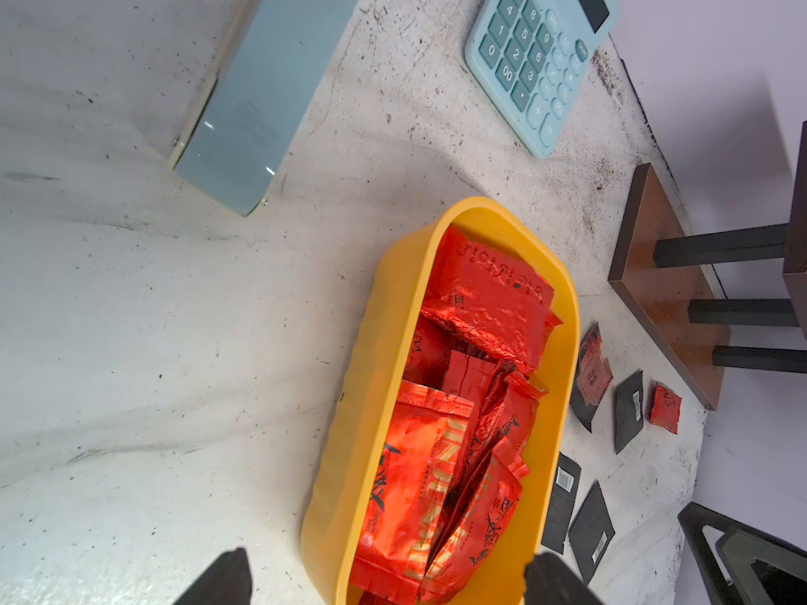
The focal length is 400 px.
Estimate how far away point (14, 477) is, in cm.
15.8
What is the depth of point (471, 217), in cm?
23.2
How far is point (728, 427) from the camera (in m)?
0.736
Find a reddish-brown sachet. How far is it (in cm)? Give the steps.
Position in the image: (432, 415)
Endpoints: (378, 595), (438, 391)
Size in the image = √((438 − 378)² + (595 − 391)²) = 213 px
Physical size ≈ 10.6 cm
Distance = focal length × physical size / size in the image = 400 × 10.6 / 213 = 19.9 cm
